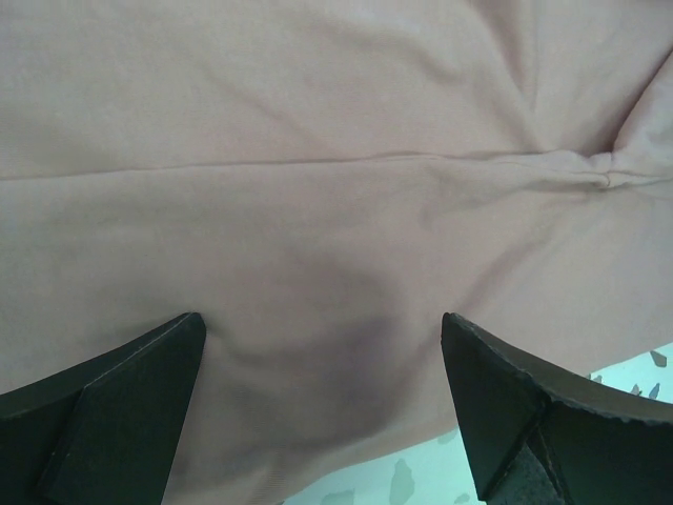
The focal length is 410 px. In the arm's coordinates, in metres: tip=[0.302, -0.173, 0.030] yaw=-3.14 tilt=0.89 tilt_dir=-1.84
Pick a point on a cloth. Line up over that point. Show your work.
Cloth: pixel (323, 176)
Spot straight below the gripper: (307, 316)
Error right in the picture ≈ 0.005 m
Error up in the picture ≈ 0.057 m
Picture right, in the arm's axes = (cos(yaw), sin(yaw)) = (cos(-3.14), sin(-3.14)) = (-1.000, -0.002)
Picture up, in the arm's axes = (-sin(yaw), cos(yaw)) = (0.002, -1.000)
Move = error right × picture right + error up × picture up = 0.005 × (-1.000, -0.002) + 0.057 × (0.002, -1.000) = (-0.005, -0.057) m
Target = tip + move = (0.302, -0.173) + (-0.005, -0.057) = (0.297, -0.230) m
Length of the move = √((-0.005)² + (-0.057)²) = 0.057 m
Already lined up (within 0.02 m)? 0.057 ≥ 0.02, so no
